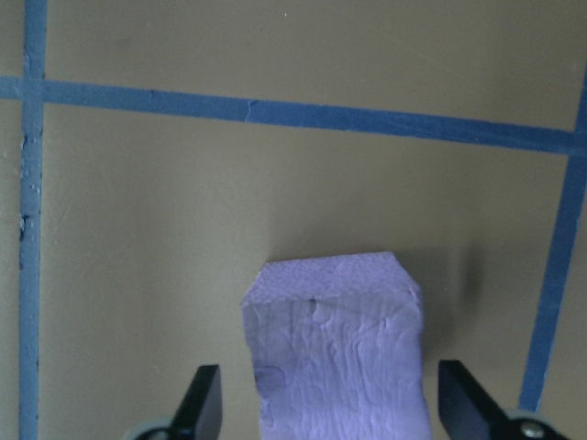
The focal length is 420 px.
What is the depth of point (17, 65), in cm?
18.1
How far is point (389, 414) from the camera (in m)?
0.14
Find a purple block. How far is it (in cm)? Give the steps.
Location: (334, 353)
Edges: (252, 357), (419, 345)
Size in pixels = sqrt((419 - 252)**2 + (357 - 345)**2) = 167 px
Actual size ~ 5.3 cm
Distance = focal length * actual size / size in pixels = 420 * 5.3 / 167 = 13.3 cm
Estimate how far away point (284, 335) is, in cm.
13.4
